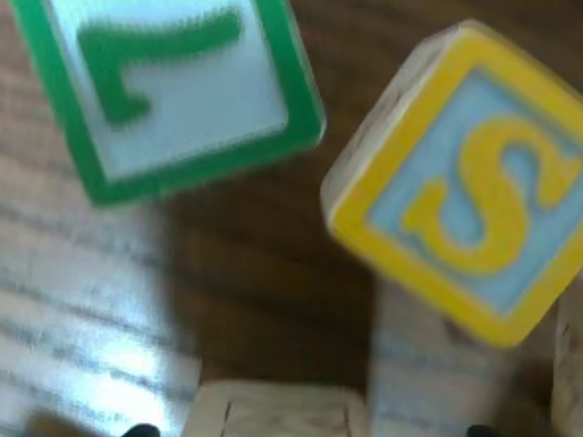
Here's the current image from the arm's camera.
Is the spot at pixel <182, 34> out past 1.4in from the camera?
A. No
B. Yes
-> B
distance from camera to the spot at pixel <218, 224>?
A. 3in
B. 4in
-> B
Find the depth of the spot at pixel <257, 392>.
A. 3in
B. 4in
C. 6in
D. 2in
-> B
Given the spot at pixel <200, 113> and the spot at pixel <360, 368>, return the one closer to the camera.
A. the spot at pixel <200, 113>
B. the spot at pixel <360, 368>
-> A
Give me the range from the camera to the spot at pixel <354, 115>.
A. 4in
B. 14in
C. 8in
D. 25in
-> A
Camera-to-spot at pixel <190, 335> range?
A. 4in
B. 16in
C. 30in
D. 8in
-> A
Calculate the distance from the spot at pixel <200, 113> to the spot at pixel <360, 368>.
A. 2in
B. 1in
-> A
